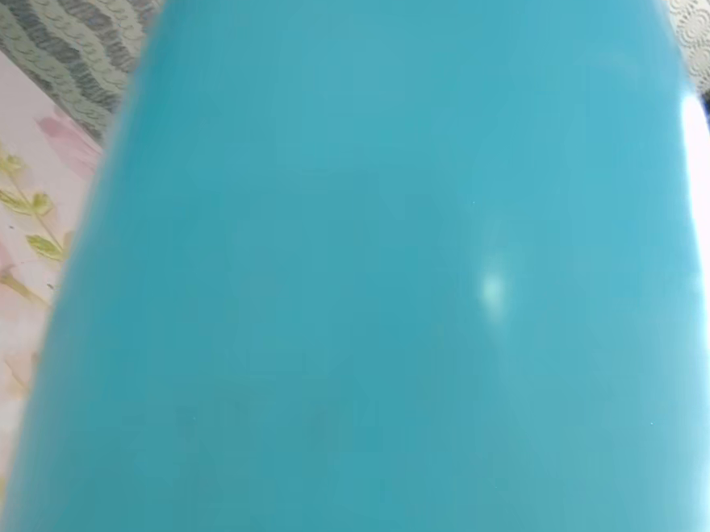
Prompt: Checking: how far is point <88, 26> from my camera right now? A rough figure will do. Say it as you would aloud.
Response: sixty-three centimetres

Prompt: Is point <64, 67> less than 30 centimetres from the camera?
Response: nope

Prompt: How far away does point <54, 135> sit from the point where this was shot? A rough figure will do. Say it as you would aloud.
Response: fifty-seven centimetres

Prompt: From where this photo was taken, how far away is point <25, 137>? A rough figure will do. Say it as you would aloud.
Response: fifty-three centimetres

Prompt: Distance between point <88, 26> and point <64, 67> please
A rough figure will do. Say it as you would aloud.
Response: six centimetres

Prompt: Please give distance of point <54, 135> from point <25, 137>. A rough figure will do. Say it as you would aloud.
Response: four centimetres

